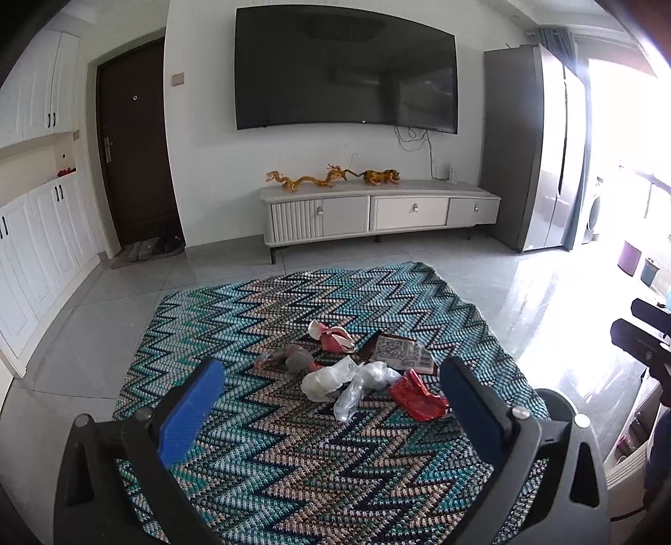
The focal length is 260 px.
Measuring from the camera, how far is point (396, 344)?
317 mm

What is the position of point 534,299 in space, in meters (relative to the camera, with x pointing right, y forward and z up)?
(1.202, 1.185, -0.103)

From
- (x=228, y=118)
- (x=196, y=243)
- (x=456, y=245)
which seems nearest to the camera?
(x=228, y=118)

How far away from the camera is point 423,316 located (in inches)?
16.07

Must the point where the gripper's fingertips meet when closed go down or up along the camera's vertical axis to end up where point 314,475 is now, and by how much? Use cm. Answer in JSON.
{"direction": "down", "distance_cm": 16.0}

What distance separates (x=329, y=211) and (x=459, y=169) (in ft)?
4.130

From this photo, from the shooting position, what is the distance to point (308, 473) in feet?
0.683

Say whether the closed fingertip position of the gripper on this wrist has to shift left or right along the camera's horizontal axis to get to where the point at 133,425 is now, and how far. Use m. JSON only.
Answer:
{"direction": "left", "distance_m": 0.064}

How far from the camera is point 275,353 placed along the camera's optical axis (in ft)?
1.065

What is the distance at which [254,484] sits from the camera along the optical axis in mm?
192

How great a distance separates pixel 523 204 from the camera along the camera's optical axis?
4.993 feet

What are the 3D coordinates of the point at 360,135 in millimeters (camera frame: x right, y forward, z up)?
(186, 1514, 977)

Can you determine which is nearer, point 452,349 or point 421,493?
point 421,493

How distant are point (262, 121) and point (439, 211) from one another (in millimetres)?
1306

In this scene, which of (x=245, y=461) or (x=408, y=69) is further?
(x=408, y=69)

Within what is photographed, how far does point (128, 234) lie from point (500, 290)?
10.150ft

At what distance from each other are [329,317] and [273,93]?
1446 mm

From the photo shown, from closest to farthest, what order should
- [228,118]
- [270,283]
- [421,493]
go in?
[421,493], [270,283], [228,118]

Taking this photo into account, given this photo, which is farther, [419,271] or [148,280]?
[148,280]

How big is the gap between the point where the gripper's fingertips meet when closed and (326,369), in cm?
16.0

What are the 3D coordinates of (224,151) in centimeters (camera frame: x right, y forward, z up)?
(-66.7, 135.4, 80.9)

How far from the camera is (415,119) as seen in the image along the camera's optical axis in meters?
1.483

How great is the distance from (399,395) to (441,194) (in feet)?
5.365

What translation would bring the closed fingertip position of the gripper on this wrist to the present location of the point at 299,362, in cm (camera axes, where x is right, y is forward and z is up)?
(-3.9, 16.7, -6.1)

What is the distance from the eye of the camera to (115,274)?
1500 mm

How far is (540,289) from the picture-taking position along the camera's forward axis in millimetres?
1261

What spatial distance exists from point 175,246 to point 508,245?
2677mm
